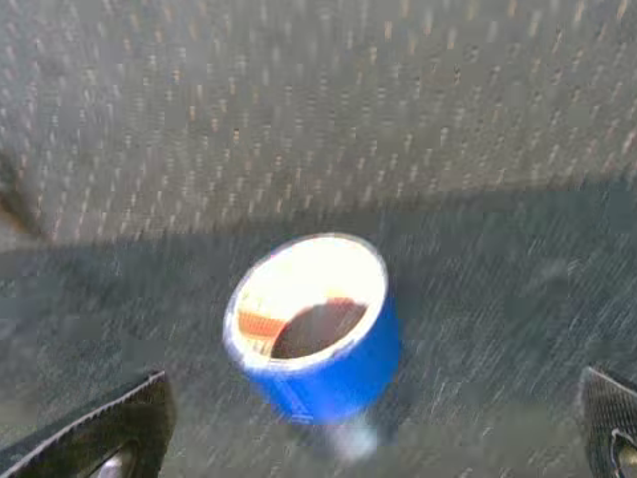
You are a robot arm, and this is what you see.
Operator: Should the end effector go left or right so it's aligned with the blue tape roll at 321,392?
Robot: left
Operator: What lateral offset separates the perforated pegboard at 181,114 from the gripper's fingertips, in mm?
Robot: left 152
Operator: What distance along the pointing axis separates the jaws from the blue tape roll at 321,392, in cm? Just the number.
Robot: 6.7
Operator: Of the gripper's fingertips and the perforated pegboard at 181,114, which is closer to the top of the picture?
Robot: the perforated pegboard at 181,114
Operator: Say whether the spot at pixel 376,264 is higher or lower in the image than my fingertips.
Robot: higher
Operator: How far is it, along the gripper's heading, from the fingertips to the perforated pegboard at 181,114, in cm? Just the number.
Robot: 26.0
